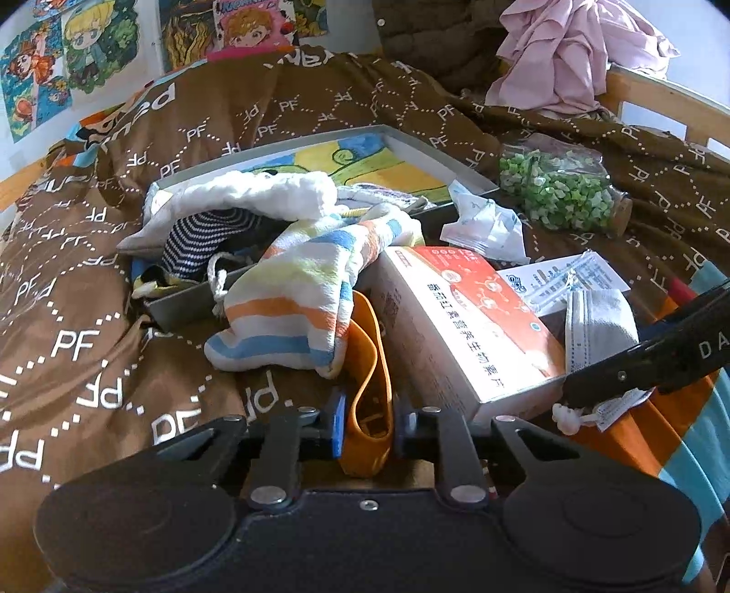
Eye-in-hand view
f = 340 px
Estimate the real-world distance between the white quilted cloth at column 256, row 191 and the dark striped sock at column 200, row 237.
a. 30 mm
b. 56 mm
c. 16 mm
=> b.
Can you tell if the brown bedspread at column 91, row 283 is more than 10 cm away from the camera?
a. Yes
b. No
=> a.
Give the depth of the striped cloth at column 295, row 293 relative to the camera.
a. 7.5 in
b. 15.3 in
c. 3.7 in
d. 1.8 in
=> a.
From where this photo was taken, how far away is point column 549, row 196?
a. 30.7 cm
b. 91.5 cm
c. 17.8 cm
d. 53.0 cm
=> a.
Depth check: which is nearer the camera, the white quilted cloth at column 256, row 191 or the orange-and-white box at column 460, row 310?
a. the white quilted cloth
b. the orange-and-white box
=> b.
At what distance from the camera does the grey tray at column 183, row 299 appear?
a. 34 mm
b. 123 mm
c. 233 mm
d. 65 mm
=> c.
